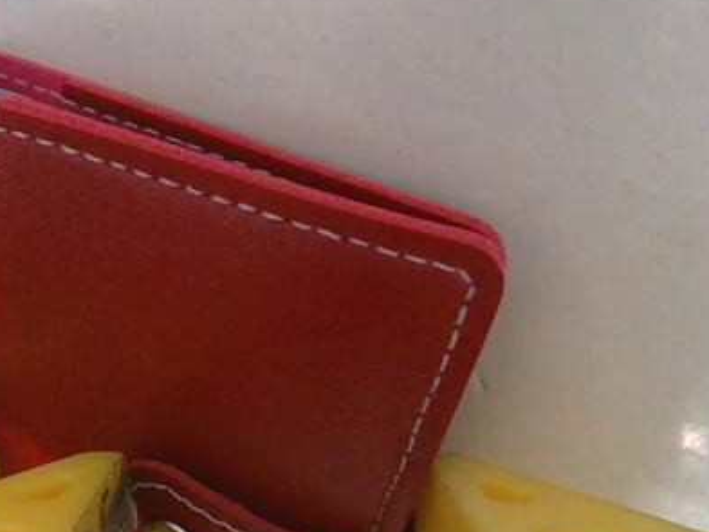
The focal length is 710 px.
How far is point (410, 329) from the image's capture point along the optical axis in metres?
0.075

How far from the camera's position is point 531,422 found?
0.093 meters

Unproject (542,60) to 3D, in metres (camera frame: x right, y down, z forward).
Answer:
(0.020, -0.022, 0.077)

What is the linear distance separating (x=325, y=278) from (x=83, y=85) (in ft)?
0.130

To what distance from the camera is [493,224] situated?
8.4 centimetres

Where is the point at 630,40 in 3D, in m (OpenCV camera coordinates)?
(0.028, -0.023, 0.075)

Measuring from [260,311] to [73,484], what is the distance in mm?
29

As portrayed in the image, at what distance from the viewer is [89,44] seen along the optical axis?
8.5 centimetres

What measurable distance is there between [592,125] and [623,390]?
32 millimetres

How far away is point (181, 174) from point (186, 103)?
0.017 metres

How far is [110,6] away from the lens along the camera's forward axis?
8.2cm

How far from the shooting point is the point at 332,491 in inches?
3.34

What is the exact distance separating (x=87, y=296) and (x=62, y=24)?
3.5cm

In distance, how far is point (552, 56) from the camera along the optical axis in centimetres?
7.7

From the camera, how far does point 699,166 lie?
7.8cm

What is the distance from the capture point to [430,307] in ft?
0.244

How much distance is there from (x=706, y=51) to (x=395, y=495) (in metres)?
0.058

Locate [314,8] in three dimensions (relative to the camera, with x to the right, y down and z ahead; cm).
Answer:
(-0.4, -2.9, 7.9)
